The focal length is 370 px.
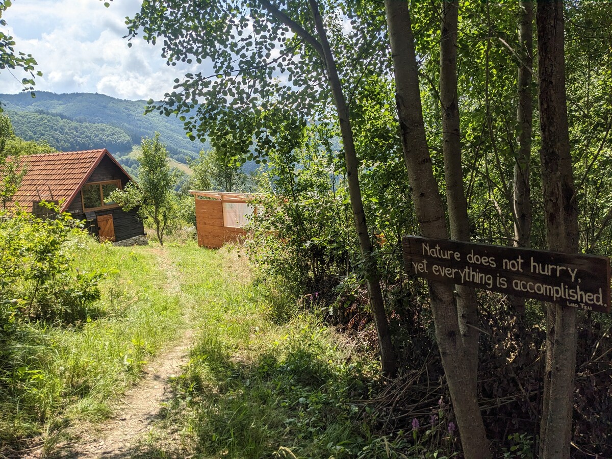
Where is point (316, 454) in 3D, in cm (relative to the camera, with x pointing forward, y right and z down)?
(276, 8, 167)

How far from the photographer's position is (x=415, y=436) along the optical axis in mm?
2764

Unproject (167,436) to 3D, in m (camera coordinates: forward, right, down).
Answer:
(3.06, -1.14, 1.70)

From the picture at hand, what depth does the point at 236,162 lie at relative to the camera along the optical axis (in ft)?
13.2

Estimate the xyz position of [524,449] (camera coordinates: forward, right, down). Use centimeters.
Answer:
(242, 142, 143)

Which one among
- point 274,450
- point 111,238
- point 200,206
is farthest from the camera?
point 111,238

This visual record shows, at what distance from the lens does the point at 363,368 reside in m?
4.01

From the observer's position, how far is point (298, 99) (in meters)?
4.16

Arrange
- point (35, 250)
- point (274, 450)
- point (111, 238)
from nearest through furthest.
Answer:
1. point (274, 450)
2. point (35, 250)
3. point (111, 238)

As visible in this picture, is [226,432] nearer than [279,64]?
Yes

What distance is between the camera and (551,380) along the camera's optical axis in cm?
181

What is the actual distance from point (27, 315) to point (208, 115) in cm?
351

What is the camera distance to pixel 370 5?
12.8ft

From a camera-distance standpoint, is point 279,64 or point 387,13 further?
point 279,64

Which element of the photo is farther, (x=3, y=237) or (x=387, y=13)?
(x=3, y=237)

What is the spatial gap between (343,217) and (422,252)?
3496 millimetres

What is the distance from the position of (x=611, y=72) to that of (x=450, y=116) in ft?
6.87

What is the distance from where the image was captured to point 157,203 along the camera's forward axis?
22.9m

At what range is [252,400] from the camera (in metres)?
3.51

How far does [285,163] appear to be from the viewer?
21.0 ft

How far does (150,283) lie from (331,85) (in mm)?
6609

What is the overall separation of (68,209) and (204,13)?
20013 millimetres

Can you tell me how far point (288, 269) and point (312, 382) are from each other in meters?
2.79
